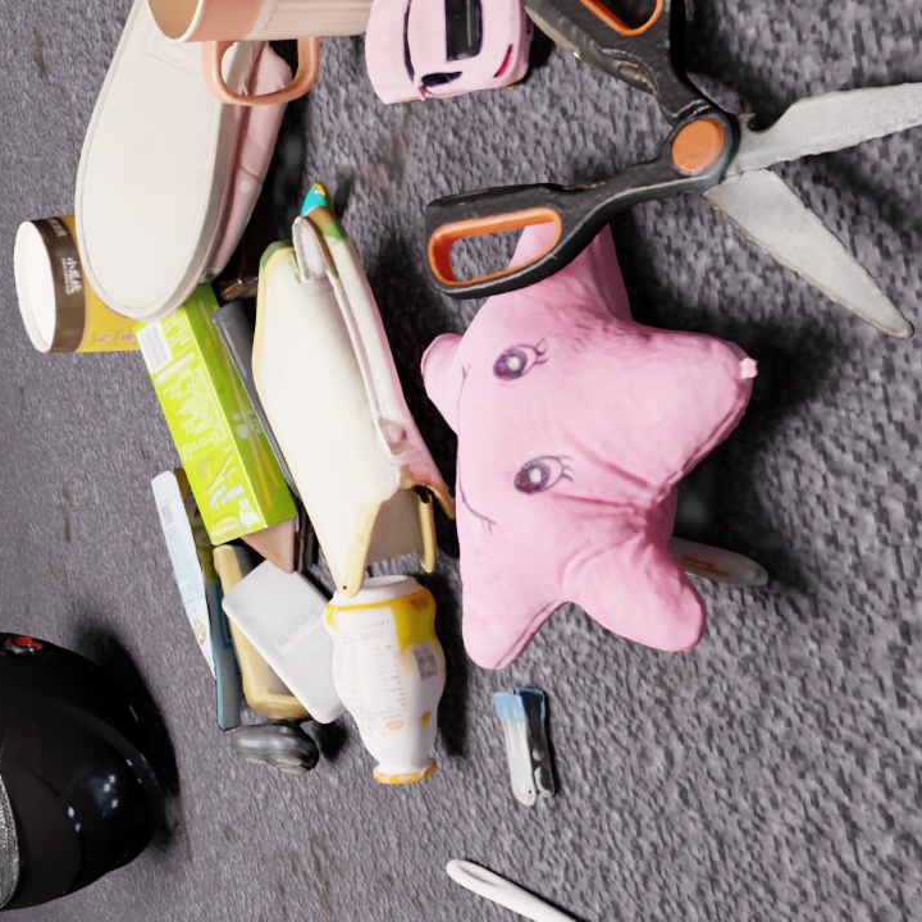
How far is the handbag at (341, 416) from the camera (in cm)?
58.7
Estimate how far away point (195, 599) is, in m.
0.849
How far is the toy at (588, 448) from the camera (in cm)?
46.6
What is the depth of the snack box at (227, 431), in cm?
75.0
